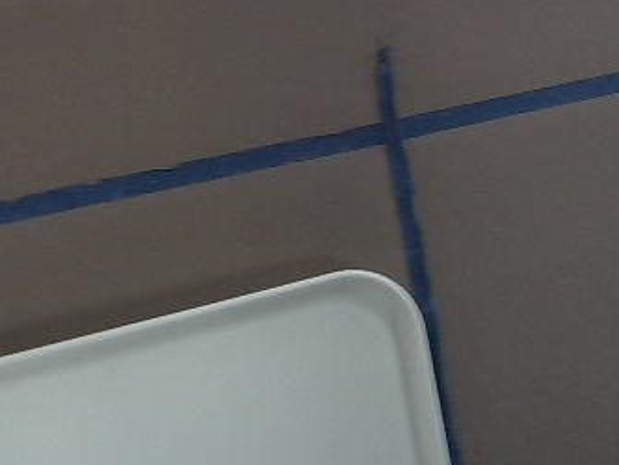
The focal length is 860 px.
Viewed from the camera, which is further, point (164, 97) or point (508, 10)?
point (508, 10)

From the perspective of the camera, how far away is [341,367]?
391 millimetres

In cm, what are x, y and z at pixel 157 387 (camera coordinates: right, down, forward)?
(-6.4, 6.5, 37.4)

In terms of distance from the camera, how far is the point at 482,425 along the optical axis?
0.411 meters

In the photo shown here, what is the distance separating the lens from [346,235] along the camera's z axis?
39.2 centimetres

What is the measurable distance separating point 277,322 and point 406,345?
0.194ft

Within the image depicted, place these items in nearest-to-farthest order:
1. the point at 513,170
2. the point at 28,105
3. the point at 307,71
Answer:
1. the point at 28,105
2. the point at 307,71
3. the point at 513,170

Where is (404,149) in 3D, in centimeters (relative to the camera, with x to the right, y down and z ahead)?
(4.4, -3.8, 39.6)

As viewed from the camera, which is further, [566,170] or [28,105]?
[566,170]

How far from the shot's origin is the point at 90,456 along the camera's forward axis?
1.213 ft

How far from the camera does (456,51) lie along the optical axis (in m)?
0.399

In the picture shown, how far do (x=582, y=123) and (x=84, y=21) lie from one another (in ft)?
0.779

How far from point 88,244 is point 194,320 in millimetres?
55

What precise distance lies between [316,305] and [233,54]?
117 millimetres

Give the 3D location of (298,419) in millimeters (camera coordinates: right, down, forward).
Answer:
(-5, 81, 388)

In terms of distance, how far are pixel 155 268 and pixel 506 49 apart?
0.631ft

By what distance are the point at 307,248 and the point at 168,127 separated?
0.267 feet

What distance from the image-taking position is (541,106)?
41.1 cm

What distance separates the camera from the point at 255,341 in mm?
382

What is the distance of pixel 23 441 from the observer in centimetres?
36.3

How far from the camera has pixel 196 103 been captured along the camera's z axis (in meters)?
0.374

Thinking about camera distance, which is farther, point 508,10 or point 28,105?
point 508,10

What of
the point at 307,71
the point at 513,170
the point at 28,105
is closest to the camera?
the point at 28,105
